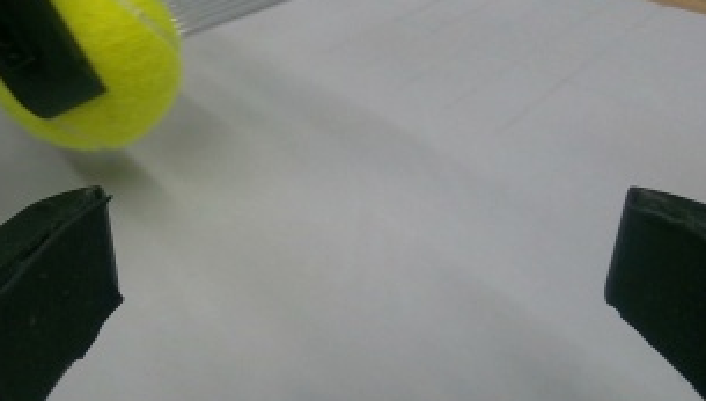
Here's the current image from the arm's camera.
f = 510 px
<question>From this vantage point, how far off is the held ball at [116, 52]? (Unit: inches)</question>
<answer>Around 6.0 inches.</answer>
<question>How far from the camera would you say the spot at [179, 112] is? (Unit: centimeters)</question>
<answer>Around 25.3 centimeters.</answer>
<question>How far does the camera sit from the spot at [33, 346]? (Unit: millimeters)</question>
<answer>Around 64 millimeters.</answer>
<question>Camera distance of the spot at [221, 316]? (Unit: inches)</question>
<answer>Around 6.5 inches.</answer>
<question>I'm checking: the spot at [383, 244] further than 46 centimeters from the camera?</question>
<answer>No.</answer>
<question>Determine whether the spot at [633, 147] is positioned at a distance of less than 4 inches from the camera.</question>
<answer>No.</answer>
